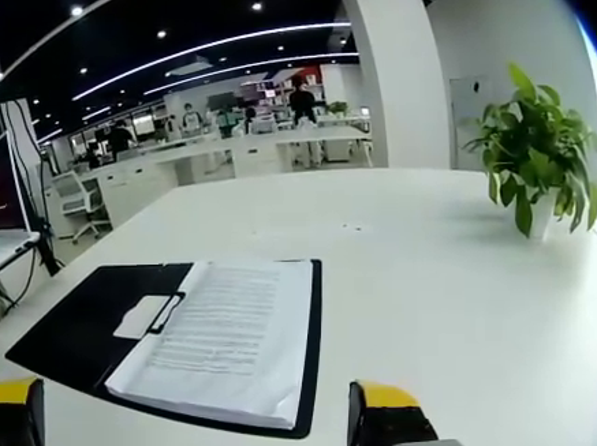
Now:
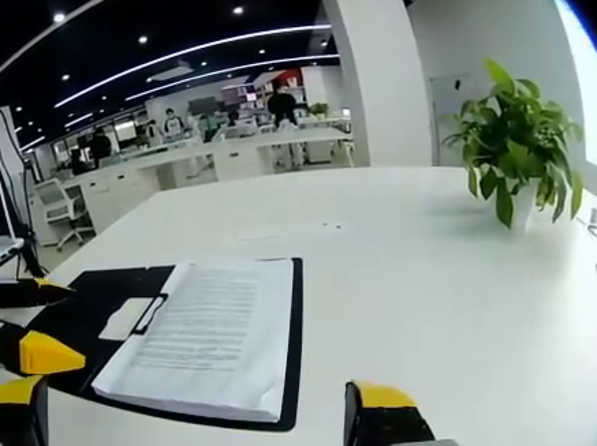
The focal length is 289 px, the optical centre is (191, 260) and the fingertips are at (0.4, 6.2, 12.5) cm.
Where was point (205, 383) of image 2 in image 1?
[221, 387]
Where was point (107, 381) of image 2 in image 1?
[121, 380]
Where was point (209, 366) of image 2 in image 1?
[226, 369]
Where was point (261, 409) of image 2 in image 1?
[277, 416]
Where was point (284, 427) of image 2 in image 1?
[299, 434]
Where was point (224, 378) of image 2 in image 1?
[241, 382]
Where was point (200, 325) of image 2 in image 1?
[217, 326]
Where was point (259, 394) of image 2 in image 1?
[275, 400]
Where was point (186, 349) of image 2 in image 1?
[202, 351]
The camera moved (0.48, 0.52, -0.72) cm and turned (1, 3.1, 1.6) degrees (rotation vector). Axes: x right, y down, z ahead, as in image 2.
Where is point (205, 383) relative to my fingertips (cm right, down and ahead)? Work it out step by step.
Same point in image 1: (221, 387)
Lens distortion: small
Without the rotation = (221, 387) rotated by (-1, -3.1, -1.6) degrees = (209, 392)
Shift in y = 392 - 383 = 9 px, too small to triangulate
Depth ≈ 27.9 cm
Right of the camera ≈ 1.4 cm
Down from the camera ≈ 12.8 cm
Offset = (right, down, depth) - fingertips = (1.4, 12.8, 27.9) - (0.4, 6.2, 12.5) = (1.0, 6.6, 15.4) cm
Between the fingers? no
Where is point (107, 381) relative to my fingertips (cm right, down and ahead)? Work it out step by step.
Same point in image 1: (121, 380)
Lens distortion: too large to triangulate
Depth ≈ 31.7 cm
Right of the camera ≈ -10.2 cm
Down from the camera ≈ 14.7 cm
Offset = (right, down, depth) - fingertips = (-10.2, 14.7, 31.7) - (0.4, 6.2, 12.5) = (-10.6, 8.5, 19.2) cm
Between the fingers? no
